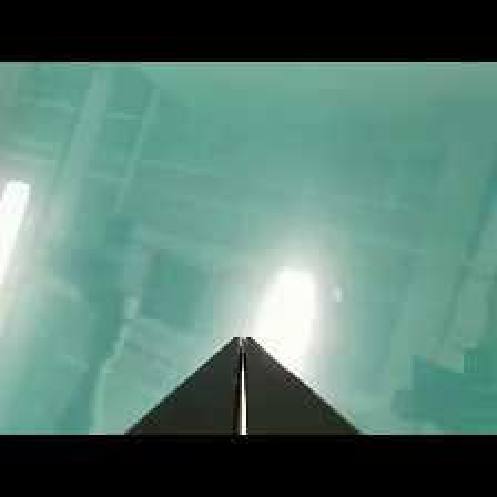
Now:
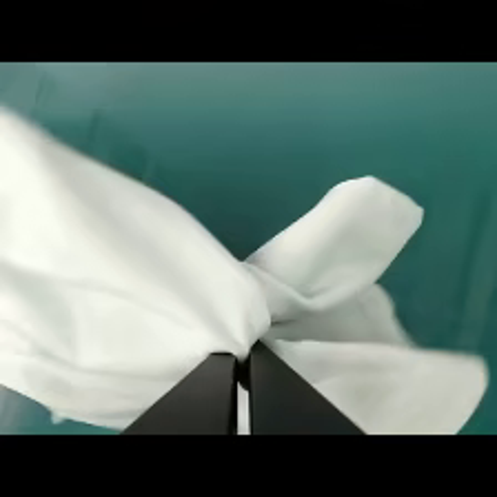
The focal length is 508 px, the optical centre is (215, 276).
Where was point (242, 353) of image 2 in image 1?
moved
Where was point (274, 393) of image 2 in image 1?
on the gripper
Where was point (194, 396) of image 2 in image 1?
on the gripper
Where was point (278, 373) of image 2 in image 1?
on the gripper
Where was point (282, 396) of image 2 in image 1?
on the gripper
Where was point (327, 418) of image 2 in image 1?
on the gripper
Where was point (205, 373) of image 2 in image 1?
on the gripper
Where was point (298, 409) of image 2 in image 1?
on the gripper
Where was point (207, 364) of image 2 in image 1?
on the gripper
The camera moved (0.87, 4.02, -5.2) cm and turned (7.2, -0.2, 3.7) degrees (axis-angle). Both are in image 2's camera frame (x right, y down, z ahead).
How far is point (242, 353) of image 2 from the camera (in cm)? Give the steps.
Same point in image 1: it moved, so can't triangulate
Estimated depth ≈ 15.2 cm
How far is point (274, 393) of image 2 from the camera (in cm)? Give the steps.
Same point in image 1: it moves with the camera, so can't triangulate
Estimated depth ≈ 12.2 cm
